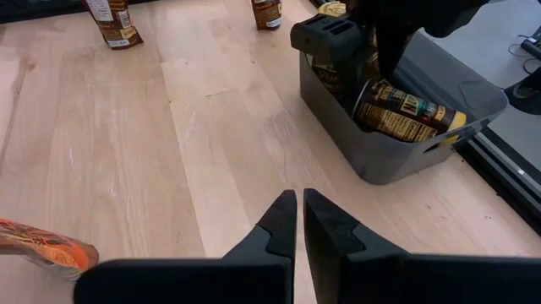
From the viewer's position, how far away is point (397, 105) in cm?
26.5

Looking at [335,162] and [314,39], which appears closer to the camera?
[314,39]

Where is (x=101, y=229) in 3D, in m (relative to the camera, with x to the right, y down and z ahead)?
(-0.163, 0.072, 0.259)

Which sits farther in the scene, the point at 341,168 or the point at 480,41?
the point at 480,41

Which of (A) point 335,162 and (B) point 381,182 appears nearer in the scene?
(B) point 381,182

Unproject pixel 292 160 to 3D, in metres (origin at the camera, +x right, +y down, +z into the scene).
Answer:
(0.023, 0.008, 0.309)

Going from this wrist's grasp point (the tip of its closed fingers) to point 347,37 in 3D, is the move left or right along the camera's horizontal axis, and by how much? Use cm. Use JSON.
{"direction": "right", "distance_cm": 5.4}

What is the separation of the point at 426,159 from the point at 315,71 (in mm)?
144

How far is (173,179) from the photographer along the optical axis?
11.49 inches

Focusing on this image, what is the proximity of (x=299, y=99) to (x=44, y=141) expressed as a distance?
0.316 metres

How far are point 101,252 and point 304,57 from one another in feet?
0.913

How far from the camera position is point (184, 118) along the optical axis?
345 mm

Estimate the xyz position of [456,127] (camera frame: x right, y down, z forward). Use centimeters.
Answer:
(16.4, -2.3, 24.2)

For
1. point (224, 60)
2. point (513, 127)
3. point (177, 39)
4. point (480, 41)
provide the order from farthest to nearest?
point (480, 41) → point (513, 127) → point (177, 39) → point (224, 60)

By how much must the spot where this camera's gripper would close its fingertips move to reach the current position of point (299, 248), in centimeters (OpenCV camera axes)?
(1.5, 6.9, 14.1)

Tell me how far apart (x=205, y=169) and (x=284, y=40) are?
27.3 centimetres

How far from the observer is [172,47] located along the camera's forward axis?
43.8 centimetres

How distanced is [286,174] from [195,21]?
355 millimetres

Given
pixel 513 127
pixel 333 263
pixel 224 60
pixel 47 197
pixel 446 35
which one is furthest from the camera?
pixel 513 127

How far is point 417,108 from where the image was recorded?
258 millimetres

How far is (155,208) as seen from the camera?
27.2cm

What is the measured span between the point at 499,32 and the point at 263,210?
2564 millimetres

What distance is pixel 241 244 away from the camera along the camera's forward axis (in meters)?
0.064

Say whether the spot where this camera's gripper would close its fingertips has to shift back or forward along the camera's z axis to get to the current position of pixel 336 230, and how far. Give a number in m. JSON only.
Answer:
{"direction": "back", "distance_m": 0.038}

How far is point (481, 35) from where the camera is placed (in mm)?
1967

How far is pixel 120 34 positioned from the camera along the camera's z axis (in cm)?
41.2

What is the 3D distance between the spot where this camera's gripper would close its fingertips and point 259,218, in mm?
166
